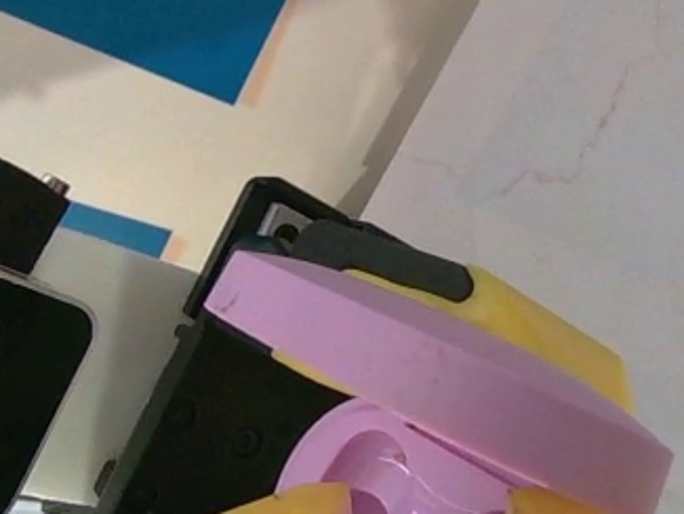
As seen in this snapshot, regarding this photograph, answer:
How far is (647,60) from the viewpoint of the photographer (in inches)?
19.49

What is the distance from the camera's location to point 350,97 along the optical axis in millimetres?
730

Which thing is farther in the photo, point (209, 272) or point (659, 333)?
point (659, 333)

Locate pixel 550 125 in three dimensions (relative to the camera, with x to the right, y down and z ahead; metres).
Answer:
(0.143, -0.091, 0.554)

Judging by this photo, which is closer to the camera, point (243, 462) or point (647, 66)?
point (243, 462)

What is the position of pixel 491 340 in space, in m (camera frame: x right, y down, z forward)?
(0.016, 0.009, 0.090)

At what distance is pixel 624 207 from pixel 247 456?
38.0 centimetres

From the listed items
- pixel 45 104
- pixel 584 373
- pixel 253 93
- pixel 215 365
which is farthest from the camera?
pixel 253 93

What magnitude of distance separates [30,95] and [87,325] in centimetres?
54.6

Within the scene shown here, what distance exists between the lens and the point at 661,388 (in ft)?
1.405

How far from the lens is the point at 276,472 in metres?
0.159

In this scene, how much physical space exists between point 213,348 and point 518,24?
1.710 feet

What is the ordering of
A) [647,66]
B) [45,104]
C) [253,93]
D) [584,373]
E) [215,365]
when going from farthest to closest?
[253,93] → [45,104] → [647,66] → [215,365] → [584,373]

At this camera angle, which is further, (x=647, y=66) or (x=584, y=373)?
(x=647, y=66)

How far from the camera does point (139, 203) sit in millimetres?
710

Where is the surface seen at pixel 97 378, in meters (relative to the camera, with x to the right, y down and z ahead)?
(-0.048, 0.024, 0.169)

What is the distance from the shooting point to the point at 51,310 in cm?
13.7

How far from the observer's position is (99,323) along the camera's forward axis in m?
0.168

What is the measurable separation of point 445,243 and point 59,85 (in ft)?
1.034

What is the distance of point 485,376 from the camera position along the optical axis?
0.257ft

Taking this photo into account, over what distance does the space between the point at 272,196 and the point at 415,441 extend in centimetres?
8.1

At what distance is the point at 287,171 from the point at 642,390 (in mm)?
401

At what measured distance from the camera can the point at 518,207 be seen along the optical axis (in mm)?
559
